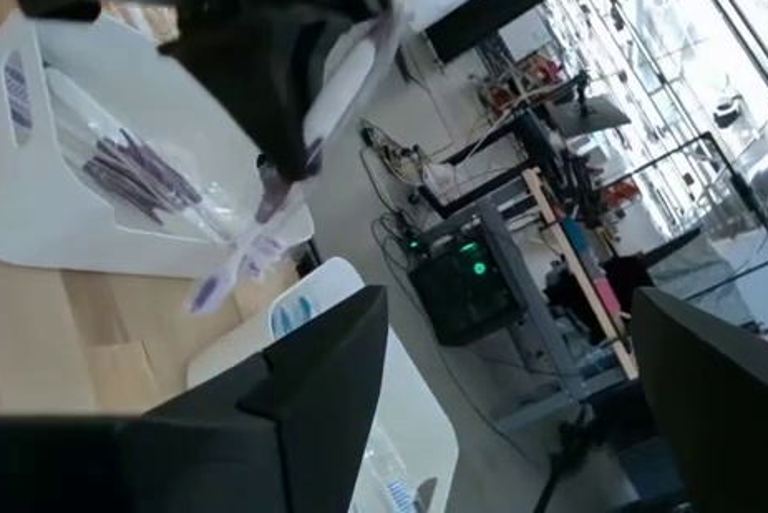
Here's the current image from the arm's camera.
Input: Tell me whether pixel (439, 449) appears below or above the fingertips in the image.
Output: below
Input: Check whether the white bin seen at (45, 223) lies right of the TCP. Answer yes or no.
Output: no
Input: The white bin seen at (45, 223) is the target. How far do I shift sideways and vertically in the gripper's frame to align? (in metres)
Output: left 0.219 metres, down 0.042 metres
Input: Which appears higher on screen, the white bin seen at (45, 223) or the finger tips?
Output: the white bin seen at (45, 223)
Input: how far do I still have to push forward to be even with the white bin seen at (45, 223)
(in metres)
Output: 0.155 metres
